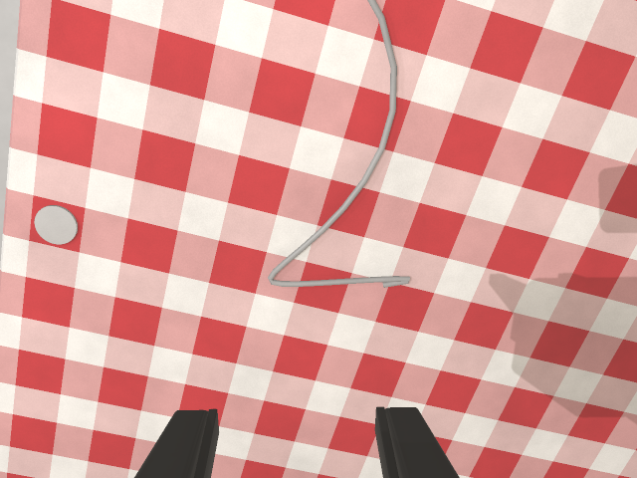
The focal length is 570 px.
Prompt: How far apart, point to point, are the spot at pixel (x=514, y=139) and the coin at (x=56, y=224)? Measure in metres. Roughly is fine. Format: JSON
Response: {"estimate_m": 0.28}

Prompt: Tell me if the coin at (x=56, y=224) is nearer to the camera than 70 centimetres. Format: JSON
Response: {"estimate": true}

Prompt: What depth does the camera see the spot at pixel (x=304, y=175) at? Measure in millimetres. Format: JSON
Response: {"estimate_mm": 344}

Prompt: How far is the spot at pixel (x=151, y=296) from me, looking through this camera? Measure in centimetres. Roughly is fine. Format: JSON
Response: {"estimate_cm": 37}

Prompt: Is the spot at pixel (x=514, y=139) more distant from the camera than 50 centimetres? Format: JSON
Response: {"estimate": false}

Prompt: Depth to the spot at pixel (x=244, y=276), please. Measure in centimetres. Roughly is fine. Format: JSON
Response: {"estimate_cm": 37}

